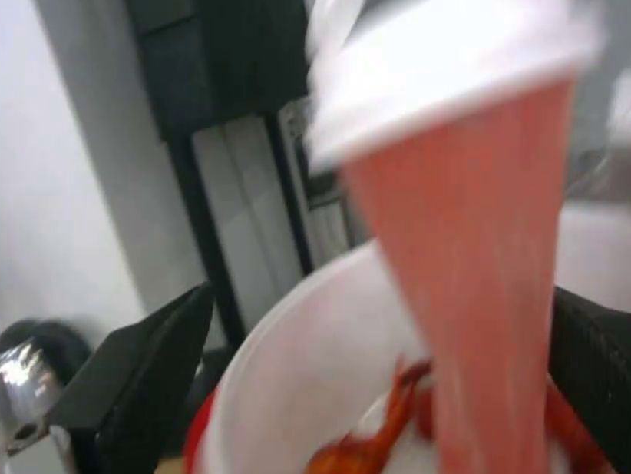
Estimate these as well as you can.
* **nearer item, the point at (170, 107) vs the point at (282, 60):** the point at (170, 107)
* **Euclidean distance the point at (282, 60) to the point at (74, 40):** 20.0 inches
* **straight-line distance the point at (371, 359) to the point at (170, 107):** 19.6 inches
* **the point at (273, 372) distance from viewpoint:** 9.1 inches
* **the point at (74, 40) camera range:** 27.7 inches
